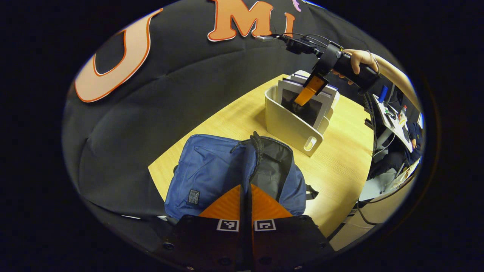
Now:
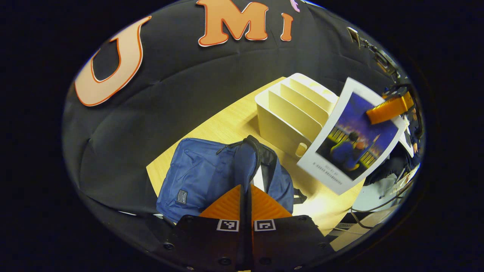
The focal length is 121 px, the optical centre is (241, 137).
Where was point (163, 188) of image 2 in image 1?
[171, 188]
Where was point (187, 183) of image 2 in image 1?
[198, 182]
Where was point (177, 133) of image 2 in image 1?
[180, 131]
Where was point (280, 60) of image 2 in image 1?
[281, 57]
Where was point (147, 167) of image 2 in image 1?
[149, 167]
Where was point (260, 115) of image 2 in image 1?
[268, 109]
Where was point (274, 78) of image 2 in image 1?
[275, 75]
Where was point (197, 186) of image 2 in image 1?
[210, 185]
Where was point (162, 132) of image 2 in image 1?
[166, 130]
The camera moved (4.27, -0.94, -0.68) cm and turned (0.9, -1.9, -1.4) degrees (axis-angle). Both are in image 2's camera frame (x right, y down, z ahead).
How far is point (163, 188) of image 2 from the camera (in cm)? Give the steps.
In image 1: (171, 188)
Lens distortion: too large to triangulate
Depth by eye ≈ 26.1 cm
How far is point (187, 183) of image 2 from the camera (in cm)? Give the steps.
In image 1: (198, 182)
Lens distortion: too large to triangulate
Depth by eye ≈ 28.4 cm
